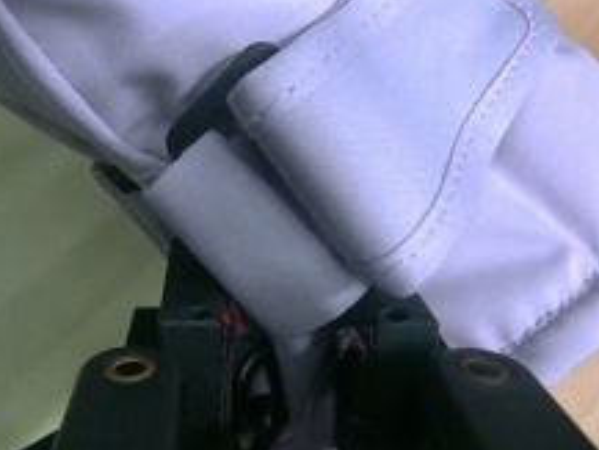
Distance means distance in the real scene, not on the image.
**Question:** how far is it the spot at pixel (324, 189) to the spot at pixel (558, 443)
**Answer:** About 1.5 in apart.

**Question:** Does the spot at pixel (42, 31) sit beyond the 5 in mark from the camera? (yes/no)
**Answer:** No.

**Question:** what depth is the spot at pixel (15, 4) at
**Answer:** Depth: 3.4 in.

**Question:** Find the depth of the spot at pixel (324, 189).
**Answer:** Its depth is about 3.1 in.

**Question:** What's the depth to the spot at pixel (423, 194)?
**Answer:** Estimated at 3.2 in.

